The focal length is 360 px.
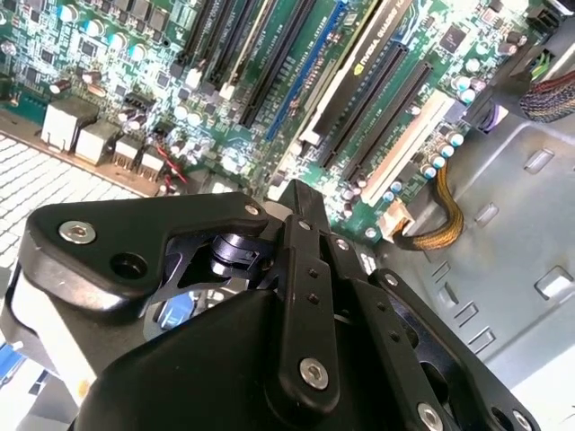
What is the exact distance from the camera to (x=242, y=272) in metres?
0.112

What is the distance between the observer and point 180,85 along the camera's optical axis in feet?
0.737

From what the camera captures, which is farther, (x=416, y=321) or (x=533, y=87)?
(x=533, y=87)

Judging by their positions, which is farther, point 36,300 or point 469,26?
point 469,26

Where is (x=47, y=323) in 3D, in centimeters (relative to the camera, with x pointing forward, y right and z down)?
(6.7, -4.5, 2.1)

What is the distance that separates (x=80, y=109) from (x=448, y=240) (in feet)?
0.773

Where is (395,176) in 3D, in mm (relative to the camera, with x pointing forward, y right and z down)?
(249, 77, -27)

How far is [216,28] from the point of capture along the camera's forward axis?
0.678 feet

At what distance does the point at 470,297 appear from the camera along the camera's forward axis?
0.627ft

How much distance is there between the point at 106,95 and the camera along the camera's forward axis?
0.227 m

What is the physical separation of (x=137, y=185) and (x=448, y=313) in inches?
8.03

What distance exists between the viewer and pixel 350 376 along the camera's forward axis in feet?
0.245

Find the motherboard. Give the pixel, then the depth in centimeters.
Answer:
(269, 82), 22.2 centimeters

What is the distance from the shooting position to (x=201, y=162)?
0.250 m

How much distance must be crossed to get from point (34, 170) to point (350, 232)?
8.31 inches

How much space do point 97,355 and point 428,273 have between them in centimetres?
20.9

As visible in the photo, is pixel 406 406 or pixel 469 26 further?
pixel 469 26

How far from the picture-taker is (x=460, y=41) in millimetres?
211
